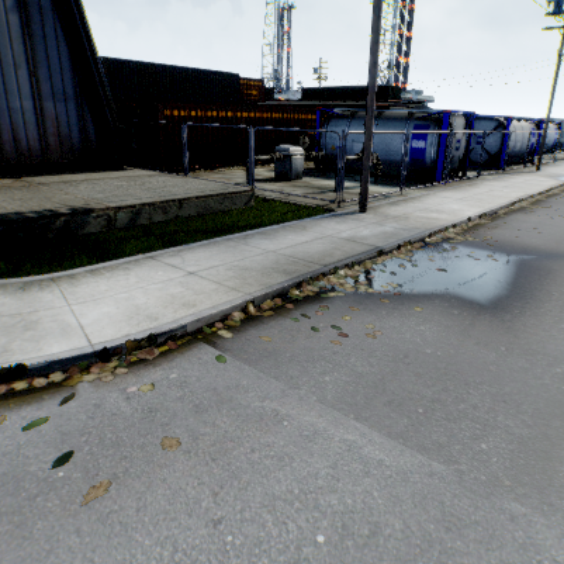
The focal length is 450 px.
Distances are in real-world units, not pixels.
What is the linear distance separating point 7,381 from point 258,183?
46.2 ft

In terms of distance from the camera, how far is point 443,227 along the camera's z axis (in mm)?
11205

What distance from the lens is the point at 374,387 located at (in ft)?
15.7

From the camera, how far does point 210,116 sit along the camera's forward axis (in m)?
20.7

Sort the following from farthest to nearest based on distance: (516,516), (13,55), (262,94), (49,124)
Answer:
(262,94)
(49,124)
(13,55)
(516,516)

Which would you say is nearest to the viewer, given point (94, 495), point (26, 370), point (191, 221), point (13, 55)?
point (94, 495)

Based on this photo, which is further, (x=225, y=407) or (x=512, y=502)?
(x=225, y=407)

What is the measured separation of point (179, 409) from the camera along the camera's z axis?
4.43 meters

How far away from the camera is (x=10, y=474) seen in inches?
145

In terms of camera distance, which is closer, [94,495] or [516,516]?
[516,516]

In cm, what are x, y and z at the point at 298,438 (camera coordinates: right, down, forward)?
(16, 139, 403)

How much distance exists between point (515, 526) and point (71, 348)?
15.1 feet

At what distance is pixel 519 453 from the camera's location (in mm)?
3818

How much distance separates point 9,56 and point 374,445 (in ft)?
50.0

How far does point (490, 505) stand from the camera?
10.8 ft

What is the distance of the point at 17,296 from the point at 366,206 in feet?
29.2

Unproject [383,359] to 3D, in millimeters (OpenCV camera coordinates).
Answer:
(1226, 921, 5339)

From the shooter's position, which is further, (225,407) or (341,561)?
(225,407)

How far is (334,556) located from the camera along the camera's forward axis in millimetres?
2951

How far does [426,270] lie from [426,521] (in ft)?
19.5

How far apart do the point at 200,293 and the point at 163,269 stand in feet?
4.41

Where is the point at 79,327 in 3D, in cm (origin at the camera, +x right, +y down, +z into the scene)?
(-246, 54, 568)

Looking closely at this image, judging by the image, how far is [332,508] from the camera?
3.31 metres
